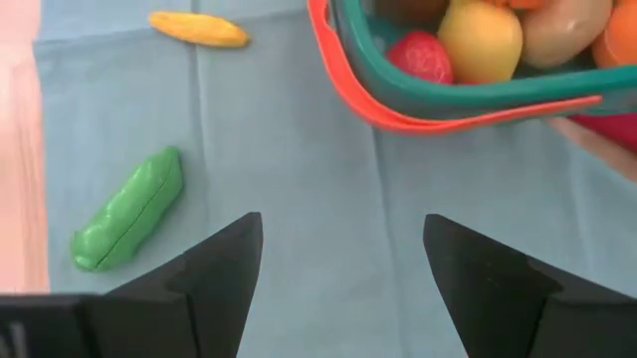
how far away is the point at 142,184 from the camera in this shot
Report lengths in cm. 18.7
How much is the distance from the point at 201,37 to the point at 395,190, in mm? 162
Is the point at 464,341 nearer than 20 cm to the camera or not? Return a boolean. True
